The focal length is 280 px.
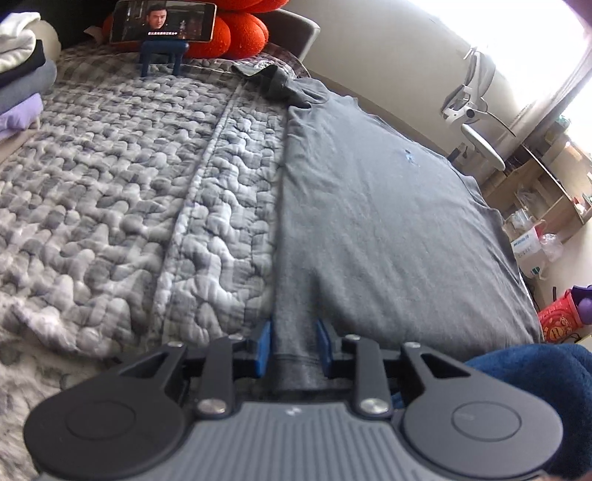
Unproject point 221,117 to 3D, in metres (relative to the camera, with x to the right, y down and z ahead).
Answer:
(-0.083, -0.167, 0.285)

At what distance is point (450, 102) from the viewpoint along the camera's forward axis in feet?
4.51

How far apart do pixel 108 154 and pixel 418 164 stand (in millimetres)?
476

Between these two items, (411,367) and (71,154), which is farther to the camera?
(71,154)

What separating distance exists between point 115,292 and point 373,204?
253mm

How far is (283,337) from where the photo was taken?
16.3 cm

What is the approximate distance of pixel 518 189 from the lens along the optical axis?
1815 millimetres

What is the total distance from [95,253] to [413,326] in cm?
24.8

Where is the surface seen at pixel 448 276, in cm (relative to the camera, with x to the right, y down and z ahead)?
(17.4, 1.9, 27.5)

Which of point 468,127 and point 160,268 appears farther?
point 468,127

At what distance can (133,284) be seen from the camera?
0.15m

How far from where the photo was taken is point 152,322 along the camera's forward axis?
140 mm

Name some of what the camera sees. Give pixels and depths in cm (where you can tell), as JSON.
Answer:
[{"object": "grey T-shirt", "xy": [384, 207], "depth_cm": 29.4}, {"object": "quilted grey blanket", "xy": [122, 207], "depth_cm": 18.0}, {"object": "blue stand", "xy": [164, 46], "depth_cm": 28.0}, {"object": "phone", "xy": [162, 21]}]

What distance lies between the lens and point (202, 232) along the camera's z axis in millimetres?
182

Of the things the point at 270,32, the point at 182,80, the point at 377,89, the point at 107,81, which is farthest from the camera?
the point at 377,89

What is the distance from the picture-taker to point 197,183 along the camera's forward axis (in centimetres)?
20.9

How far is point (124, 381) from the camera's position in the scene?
0.07 m

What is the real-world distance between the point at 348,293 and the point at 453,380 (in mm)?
135
